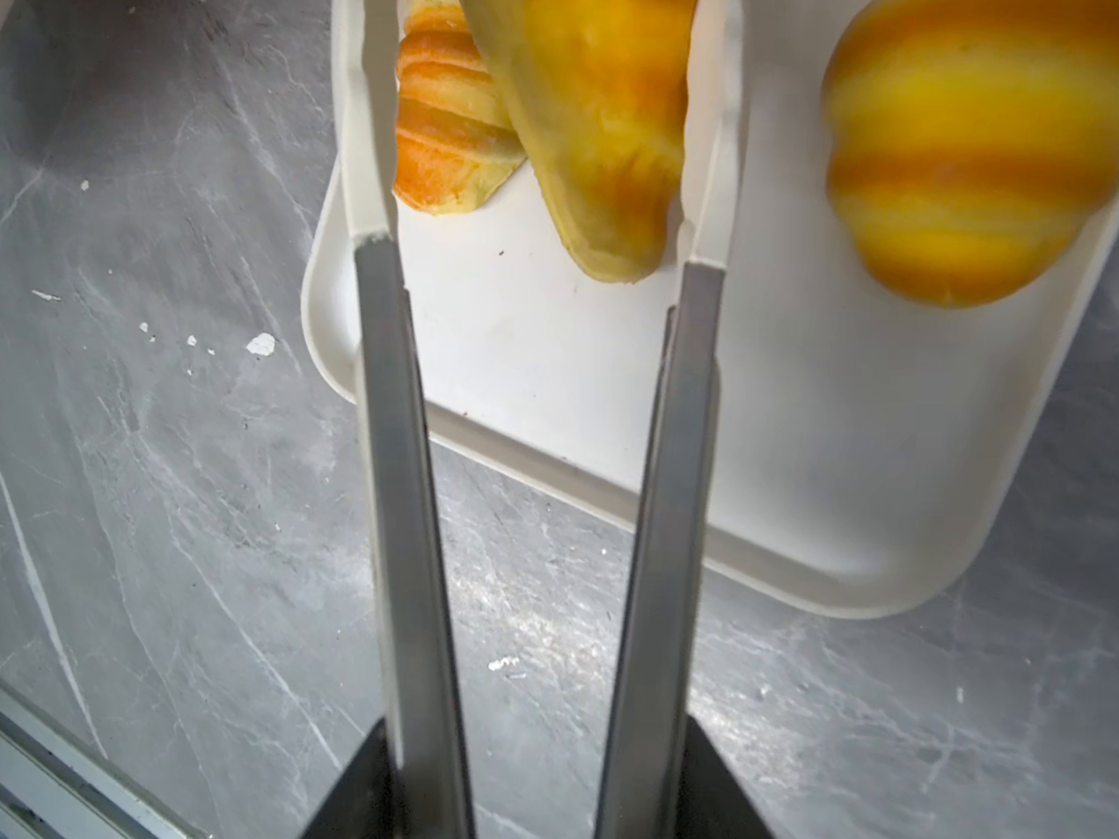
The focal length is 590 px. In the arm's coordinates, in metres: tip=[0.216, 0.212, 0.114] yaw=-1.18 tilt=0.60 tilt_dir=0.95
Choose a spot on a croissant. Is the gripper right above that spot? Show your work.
Croissant: pixel (582, 62)
Where the gripper would land: (526, 744)
Error right in the picture ≈ -0.001 m
Error up in the picture ≈ 0.125 m
Picture right, in the arm's axes = (cos(yaw), sin(yaw)) = (cos(-1.18), sin(-1.18)) = (0.381, -0.925)
Picture up, in the arm's axes = (-sin(yaw), cos(yaw)) = (0.925, 0.381)
Move = error right * picture right + error up * picture up = -0.001 * (0.381, -0.925) + 0.125 * (0.925, 0.381) = (0.115, 0.049) m
Target = tip + move = (0.216, 0.212) + (0.115, 0.049) = (0.331, 0.261) m
Distance to move = sqrt(0.115^2 + 0.049^2) = 0.125 m
Lined up (within 0.02 m)? 0.125 >= 0.02, so no
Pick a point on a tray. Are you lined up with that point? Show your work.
Tray: pixel (791, 463)
Where the gripper would land: (526, 744)
Error right in the picture ≈ 0.047 m
Error up in the picture ≈ 0.037 m
Picture right, in the arm's axes = (cos(yaw), sin(yaw)) = (cos(-1.18), sin(-1.18)) = (0.381, -0.925)
Picture up, in the arm's axes = (-sin(yaw), cos(yaw)) = (0.925, 0.381)
Move = error right * picture right + error up * picture up = 0.047 * (0.381, -0.925) + 0.037 * (0.925, 0.381) = (0.052, -0.029) m
Target = tip + move = (0.216, 0.212) + (0.052, -0.029) = (0.268, 0.183) m
Distance to move = sqrt(0.052^2 + (-0.029)^2) = 0.060 m
Lined up (within 0.02 m)? 0.060 >= 0.02, so no
